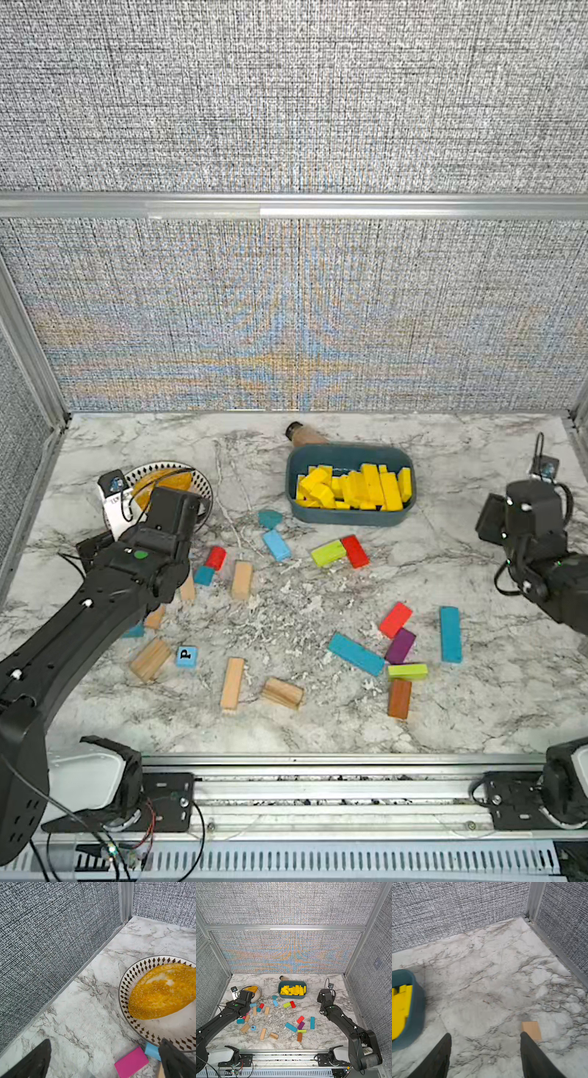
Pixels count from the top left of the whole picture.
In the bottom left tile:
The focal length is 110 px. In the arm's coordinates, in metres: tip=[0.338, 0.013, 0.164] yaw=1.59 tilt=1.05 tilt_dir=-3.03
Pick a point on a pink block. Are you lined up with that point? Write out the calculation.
Pink block: pixel (131, 1062)
Spot straight below the gripper: (115, 1052)
Offset right in the picture: about 0.031 m
Offset up in the picture: about -0.017 m
Picture right, in the arm's axes = (cos(yaw), sin(yaw)) = (cos(1.59), sin(1.59)) = (-0.019, 1.000)
Picture up, in the arm's axes = (-sin(yaw), cos(yaw)) = (-1.000, -0.019)
Move = offset right * picture right + offset up * picture up = 0.031 * (-0.019, 1.000) + (-0.017) * (-1.000, -0.019) = (0.016, 0.031) m
Goal = tip + move = (0.338, 0.013) + (0.016, 0.031) = (0.354, 0.044) m
Length of the move = sqrt(0.016^2 + 0.031^2) = 0.035 m
Lined up (within 0.02 m)? 0.035 >= 0.02, so no
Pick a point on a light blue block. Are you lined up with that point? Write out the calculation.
Light blue block: pixel (151, 1050)
Spot straight below the gripper: (115, 1052)
Offset right in the picture: about 0.068 m
Offset up in the picture: about 0.001 m
Picture right, in the arm's axes = (cos(yaw), sin(yaw)) = (cos(1.59), sin(1.59)) = (-0.019, 1.000)
Picture up, in the arm's axes = (-sin(yaw), cos(yaw)) = (-1.000, -0.019)
Move = offset right * picture right + offset up * picture up = 0.068 * (-0.019, 1.000) + 0.001 * (-1.000, -0.019) = (-0.002, 0.068) m
Goal = tip + move = (0.338, 0.013) + (-0.002, 0.068) = (0.336, 0.081) m
Length of the move = sqrt((-0.002)^2 + 0.068^2) = 0.068 m
Lined up (within 0.02 m)? 0.068 >= 0.02, so no
